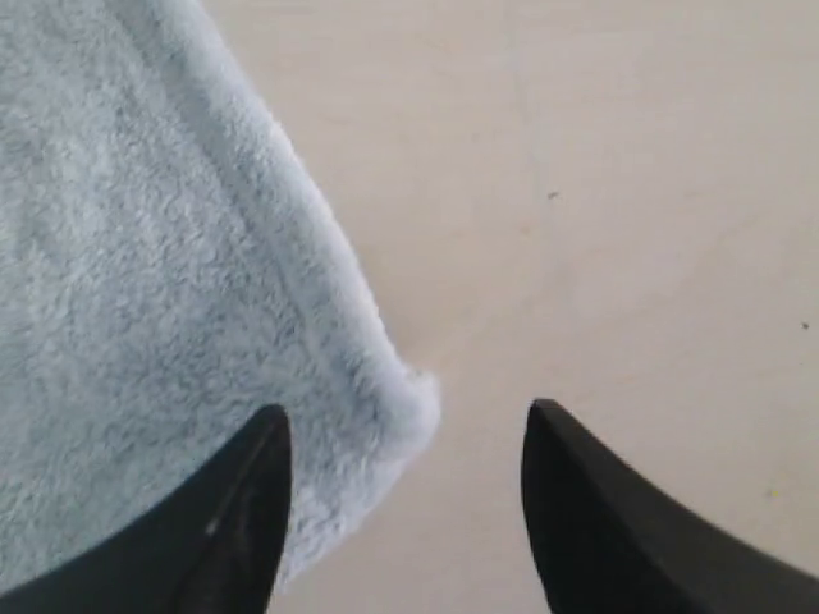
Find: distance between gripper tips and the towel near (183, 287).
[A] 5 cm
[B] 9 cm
B
